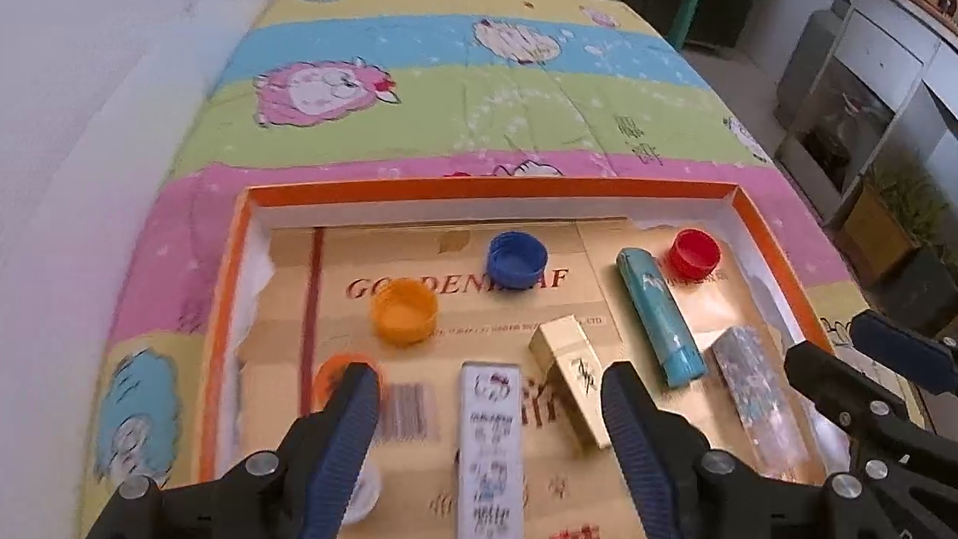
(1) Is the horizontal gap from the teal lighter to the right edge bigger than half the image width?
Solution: no
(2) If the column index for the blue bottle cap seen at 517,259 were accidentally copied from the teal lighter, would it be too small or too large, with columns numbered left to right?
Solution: too large
